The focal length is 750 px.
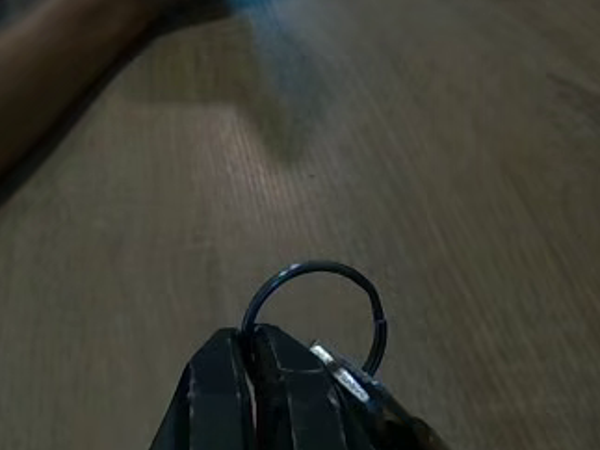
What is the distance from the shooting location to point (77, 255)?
0.323m

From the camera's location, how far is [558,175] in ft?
1.057

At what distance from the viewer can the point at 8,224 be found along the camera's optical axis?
347 mm

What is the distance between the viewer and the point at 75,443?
0.805 ft

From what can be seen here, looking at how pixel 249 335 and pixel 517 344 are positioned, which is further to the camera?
pixel 517 344

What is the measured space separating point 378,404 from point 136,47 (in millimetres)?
403

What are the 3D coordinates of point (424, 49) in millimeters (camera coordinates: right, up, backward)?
(64, 92, -415)

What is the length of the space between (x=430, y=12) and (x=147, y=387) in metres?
0.286

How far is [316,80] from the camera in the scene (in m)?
0.406

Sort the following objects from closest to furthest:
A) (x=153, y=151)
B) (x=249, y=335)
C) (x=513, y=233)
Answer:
(x=249, y=335)
(x=513, y=233)
(x=153, y=151)

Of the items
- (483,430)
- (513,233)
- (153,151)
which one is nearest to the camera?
(483,430)

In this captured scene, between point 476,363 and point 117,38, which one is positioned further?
point 117,38

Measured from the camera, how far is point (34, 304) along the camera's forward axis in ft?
0.990

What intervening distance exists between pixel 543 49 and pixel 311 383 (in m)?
0.349

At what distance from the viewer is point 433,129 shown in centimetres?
35.9

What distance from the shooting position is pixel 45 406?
0.259 meters

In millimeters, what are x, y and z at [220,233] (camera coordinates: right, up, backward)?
(-35, -4, -322)

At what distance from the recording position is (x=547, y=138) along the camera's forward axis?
0.342 m

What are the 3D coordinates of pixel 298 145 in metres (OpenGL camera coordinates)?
(-0.002, 0.037, -0.363)

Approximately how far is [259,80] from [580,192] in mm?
179

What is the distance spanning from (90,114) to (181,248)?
13.9 cm

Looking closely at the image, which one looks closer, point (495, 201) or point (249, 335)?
point (249, 335)
